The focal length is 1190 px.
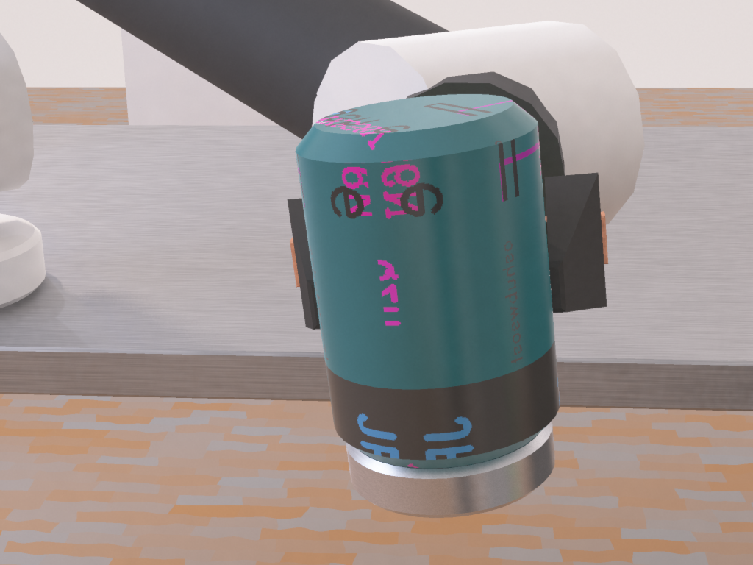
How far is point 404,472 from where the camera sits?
32.5cm

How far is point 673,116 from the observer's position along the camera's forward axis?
4807 mm

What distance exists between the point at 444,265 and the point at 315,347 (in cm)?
38.2

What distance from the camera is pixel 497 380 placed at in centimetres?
31.3

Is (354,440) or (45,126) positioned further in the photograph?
(45,126)

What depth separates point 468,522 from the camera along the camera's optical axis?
71.72 inches

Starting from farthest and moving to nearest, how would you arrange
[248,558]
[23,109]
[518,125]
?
1. [248,558]
2. [23,109]
3. [518,125]

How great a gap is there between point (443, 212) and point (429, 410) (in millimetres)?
54

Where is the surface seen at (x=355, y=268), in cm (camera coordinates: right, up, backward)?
(-0.5, 0.4, -30.8)

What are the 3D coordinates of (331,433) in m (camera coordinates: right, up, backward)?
(-0.081, -0.269, -2.119)

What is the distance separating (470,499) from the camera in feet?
1.061

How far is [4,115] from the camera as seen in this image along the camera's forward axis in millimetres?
727

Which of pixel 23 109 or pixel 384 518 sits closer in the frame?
pixel 23 109

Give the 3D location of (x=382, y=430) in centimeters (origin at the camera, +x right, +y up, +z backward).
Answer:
(0.1, -4.0, -32.0)

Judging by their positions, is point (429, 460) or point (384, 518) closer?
point (429, 460)

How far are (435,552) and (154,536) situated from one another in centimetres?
42.6

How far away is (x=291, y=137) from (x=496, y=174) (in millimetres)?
939

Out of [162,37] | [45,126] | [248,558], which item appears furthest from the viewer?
[248,558]

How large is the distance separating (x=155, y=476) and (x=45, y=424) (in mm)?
311

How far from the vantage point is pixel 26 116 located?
0.735m

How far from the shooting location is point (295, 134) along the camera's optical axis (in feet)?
1.878

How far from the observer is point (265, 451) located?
6.748 feet
